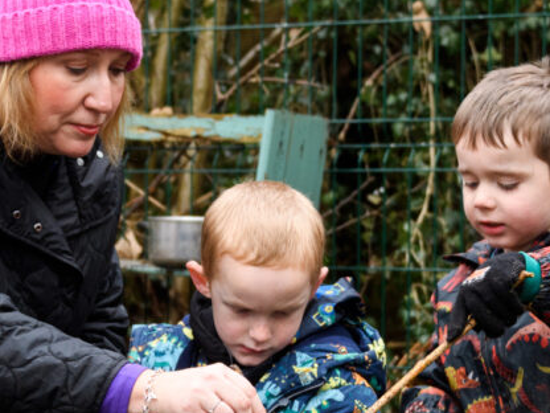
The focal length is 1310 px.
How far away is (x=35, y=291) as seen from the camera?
2.31m

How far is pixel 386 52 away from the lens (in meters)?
4.26

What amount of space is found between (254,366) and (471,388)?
1.53 ft

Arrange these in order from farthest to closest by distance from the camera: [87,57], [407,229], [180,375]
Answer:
[407,229]
[87,57]
[180,375]

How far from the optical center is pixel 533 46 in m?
5.00

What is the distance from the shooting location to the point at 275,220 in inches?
89.4

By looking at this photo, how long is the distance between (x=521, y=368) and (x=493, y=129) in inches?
18.0

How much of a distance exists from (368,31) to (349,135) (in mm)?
423

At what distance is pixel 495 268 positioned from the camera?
85.9 inches

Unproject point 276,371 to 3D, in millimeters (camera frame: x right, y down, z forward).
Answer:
(4, 296, 2343)

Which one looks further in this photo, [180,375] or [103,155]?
[103,155]

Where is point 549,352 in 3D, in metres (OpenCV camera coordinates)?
(0.51, 0.27, 2.45)

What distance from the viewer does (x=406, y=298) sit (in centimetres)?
447

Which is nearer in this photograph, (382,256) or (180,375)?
(180,375)

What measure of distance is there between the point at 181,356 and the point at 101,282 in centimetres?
23

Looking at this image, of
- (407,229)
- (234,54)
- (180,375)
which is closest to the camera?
(180,375)

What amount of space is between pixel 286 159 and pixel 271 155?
12 centimetres

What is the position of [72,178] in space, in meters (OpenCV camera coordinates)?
(-0.37, -0.05, 2.38)

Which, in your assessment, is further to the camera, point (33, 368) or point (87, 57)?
point (87, 57)

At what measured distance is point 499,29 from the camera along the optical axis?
4.79 meters

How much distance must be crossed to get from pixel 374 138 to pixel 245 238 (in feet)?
8.82

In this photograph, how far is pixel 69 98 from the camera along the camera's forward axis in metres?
2.15

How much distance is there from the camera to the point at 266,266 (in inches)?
88.5
